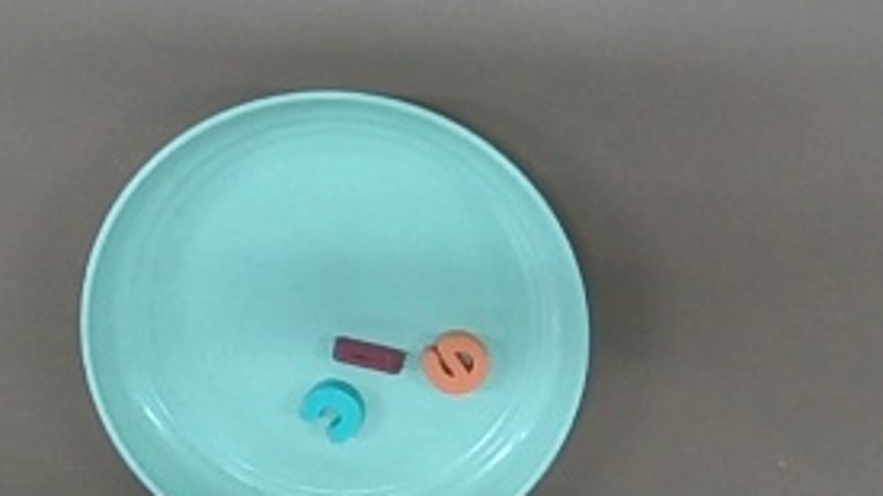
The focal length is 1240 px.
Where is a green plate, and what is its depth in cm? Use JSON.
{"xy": [308, 219], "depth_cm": 49.6}
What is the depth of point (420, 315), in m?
0.50
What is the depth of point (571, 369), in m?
0.48
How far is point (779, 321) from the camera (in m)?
0.50
